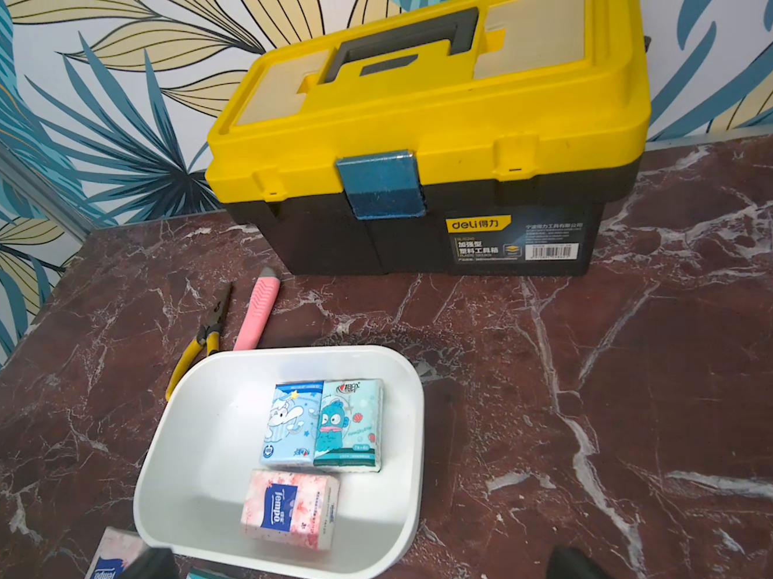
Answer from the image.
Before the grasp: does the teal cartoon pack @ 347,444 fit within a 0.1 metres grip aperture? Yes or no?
yes
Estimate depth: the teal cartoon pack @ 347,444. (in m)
0.330
